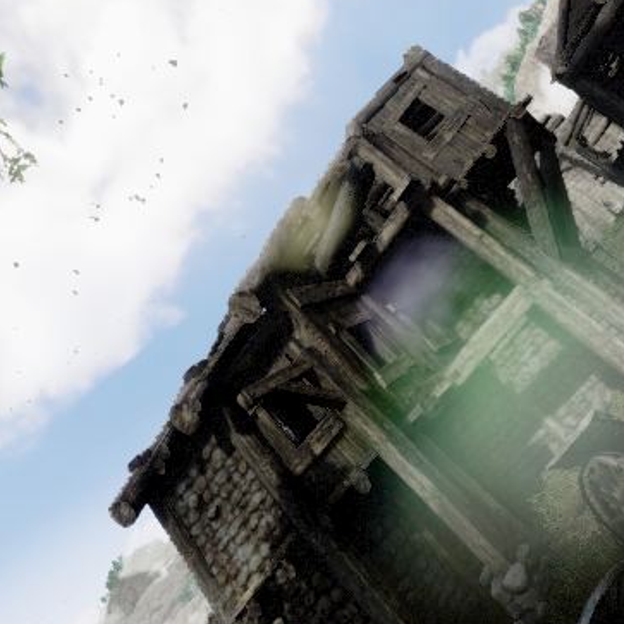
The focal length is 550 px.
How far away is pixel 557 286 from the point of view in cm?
1116

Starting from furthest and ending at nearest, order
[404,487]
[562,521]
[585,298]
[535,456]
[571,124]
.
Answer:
[571,124], [404,487], [535,456], [585,298], [562,521]

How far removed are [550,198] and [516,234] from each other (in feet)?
6.78

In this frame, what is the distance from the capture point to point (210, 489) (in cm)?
1055

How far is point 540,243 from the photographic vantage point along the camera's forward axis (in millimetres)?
11325

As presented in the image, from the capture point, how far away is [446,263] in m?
12.4

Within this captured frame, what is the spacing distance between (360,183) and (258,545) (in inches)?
269

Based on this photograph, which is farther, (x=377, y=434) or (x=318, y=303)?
(x=318, y=303)

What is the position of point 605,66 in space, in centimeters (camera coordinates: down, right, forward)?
(-1159, 1392, 2386)

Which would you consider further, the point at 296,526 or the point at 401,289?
the point at 401,289

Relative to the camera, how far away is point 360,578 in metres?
8.79

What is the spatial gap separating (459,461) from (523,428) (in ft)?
5.44

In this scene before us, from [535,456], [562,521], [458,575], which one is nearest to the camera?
[562,521]

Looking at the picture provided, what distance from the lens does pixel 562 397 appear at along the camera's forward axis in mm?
11437

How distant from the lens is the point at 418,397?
9.24m

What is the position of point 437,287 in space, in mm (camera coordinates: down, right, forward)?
(-585, 2962, 12594)

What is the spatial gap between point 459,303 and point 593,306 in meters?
2.82

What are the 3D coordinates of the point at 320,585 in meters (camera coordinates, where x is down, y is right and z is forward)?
(4.31, 0.19, 9.30)

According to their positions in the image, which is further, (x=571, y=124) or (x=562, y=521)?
(x=571, y=124)

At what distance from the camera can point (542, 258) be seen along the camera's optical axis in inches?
441

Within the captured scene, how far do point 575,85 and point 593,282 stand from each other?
9.28m

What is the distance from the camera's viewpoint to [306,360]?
752 cm

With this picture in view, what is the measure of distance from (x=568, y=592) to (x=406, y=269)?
8071 millimetres
